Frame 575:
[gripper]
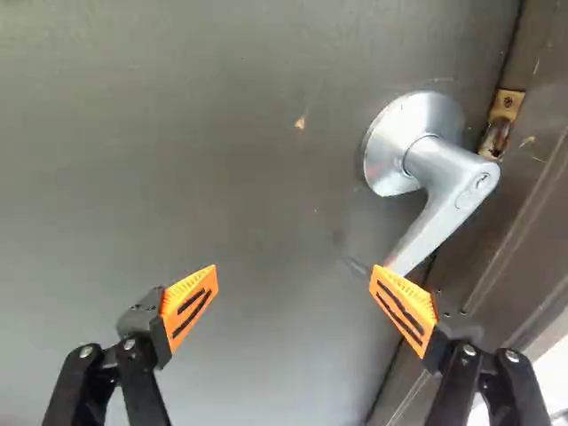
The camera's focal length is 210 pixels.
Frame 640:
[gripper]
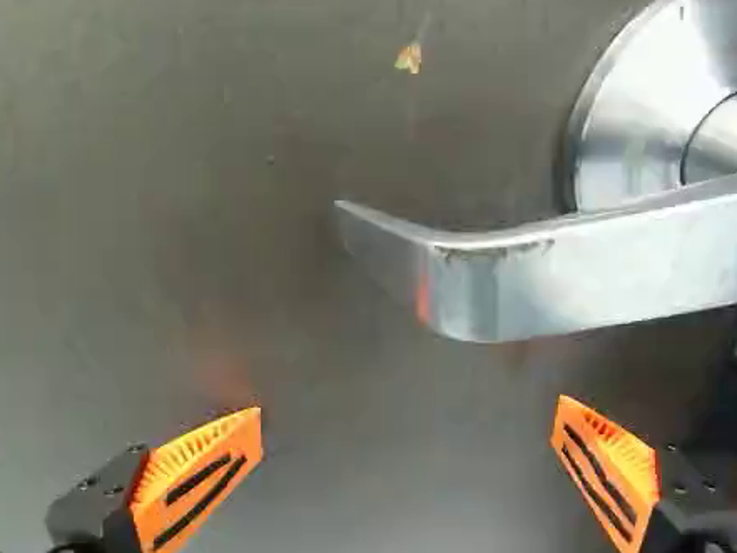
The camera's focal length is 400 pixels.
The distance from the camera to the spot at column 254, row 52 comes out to 13.1 centimeters.
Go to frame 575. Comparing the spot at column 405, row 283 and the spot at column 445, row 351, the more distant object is the spot at column 405, row 283.
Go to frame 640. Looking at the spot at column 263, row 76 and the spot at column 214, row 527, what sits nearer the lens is the spot at column 263, row 76.
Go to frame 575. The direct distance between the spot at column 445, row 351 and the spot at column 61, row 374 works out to 18.0 centimeters.
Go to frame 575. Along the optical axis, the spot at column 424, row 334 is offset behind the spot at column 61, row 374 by 2.8 centimeters.
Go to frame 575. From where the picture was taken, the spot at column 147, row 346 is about 10.8 centimeters away.
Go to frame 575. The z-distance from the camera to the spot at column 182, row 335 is 13.6 centimeters.
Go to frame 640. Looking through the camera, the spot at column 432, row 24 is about 13.7 centimeters away.
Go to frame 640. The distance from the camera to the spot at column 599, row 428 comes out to 14.0 centimeters.
